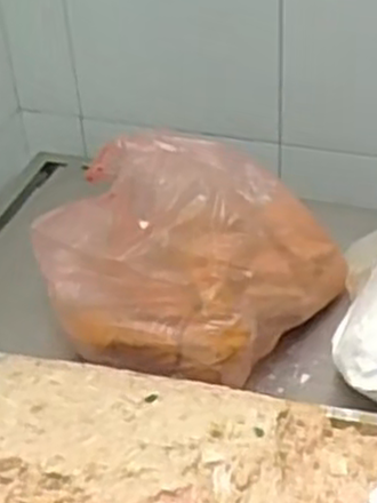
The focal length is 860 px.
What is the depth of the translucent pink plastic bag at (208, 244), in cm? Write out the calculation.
Endpoints: (86, 170), (268, 352)
Physical size: about 26.7 cm
Apparent size = sqrt((268 - 86)^2 + (352 - 170)^2) = 257 px
Distance from the camera = focal length * physical size / apparent size = 860 * 26.7 / 257 = 89.3 cm
